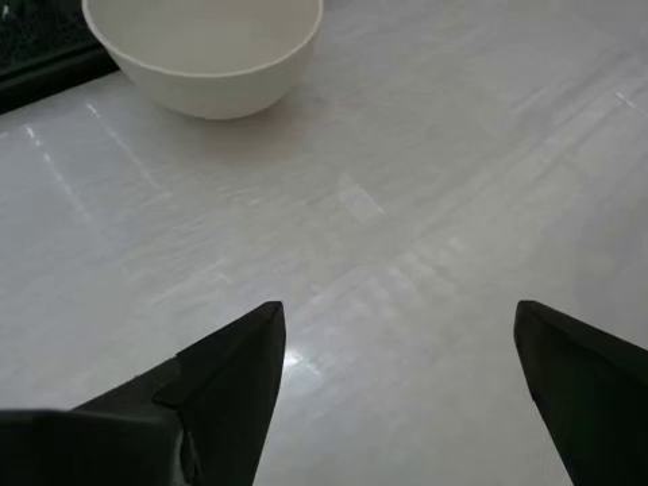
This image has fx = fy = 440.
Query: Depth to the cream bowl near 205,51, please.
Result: About 34.2 centimeters from the camera.
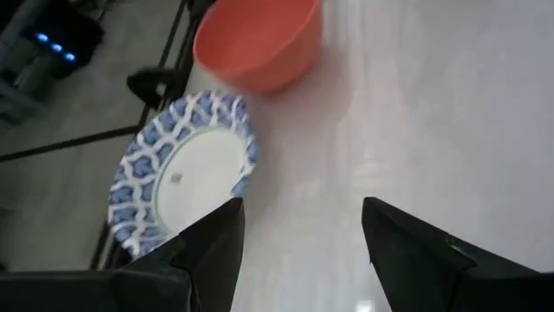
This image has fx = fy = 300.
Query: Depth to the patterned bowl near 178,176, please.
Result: About 36.4 centimeters from the camera.
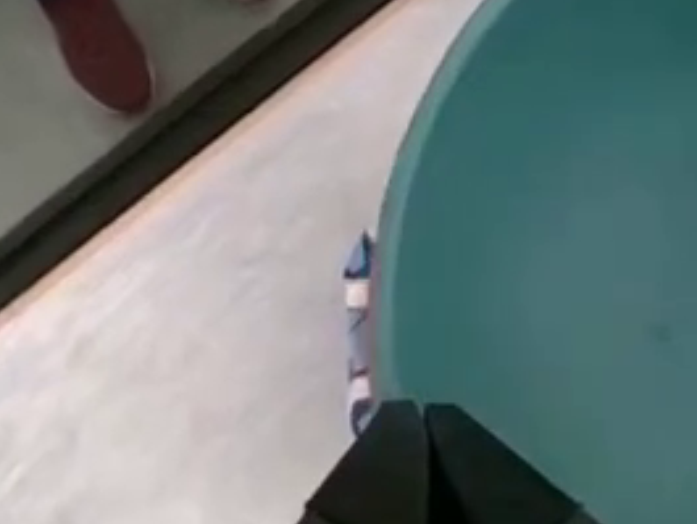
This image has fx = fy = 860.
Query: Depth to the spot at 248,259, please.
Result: About 30.3 centimeters from the camera.
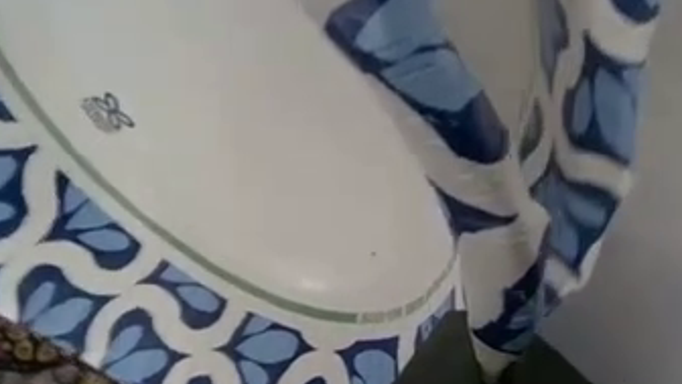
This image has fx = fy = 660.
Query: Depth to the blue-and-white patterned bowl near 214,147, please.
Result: About 15.6 centimeters from the camera.
